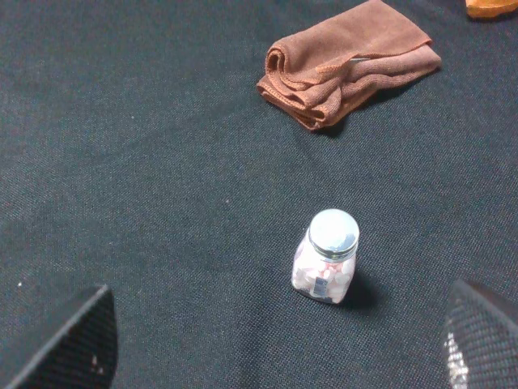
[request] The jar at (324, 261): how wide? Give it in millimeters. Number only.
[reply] 38
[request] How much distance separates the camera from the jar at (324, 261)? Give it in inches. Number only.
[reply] 12.2
